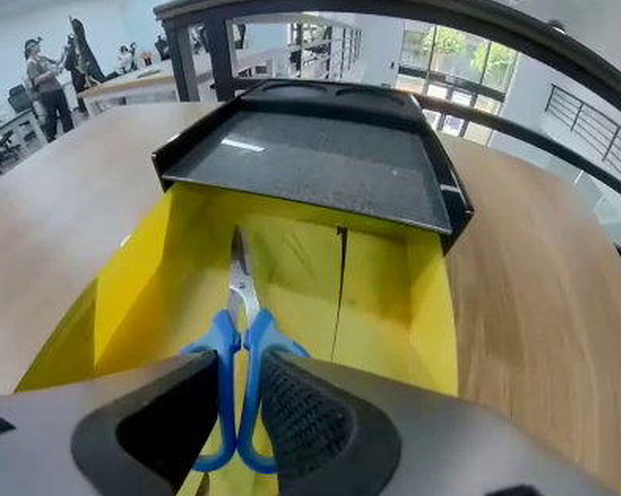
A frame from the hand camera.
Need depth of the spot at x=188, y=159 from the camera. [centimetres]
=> around 16.1 centimetres
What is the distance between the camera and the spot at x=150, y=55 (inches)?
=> around 147.6 inches
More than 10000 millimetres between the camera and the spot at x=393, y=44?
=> no
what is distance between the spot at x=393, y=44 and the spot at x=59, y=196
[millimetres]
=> around 6895 millimetres
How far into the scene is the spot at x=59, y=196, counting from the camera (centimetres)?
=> around 20.4 centimetres
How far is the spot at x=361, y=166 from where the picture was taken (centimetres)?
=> around 17.4 centimetres
